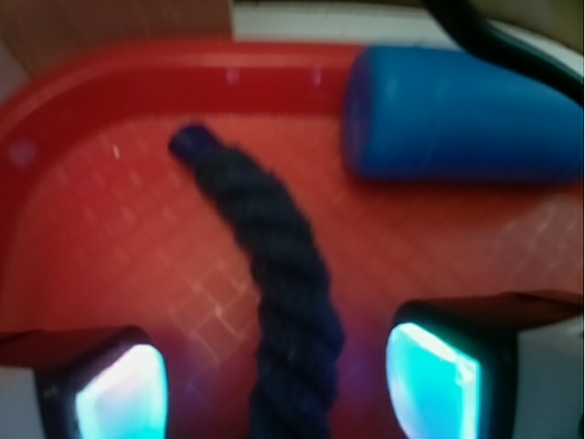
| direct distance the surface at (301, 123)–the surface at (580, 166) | 80mm. |
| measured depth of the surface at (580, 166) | 73mm. |
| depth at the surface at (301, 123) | 94mm. |
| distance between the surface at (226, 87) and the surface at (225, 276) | 55mm. |
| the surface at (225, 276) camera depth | 82mm. |
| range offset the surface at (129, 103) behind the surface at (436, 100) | 24mm. |
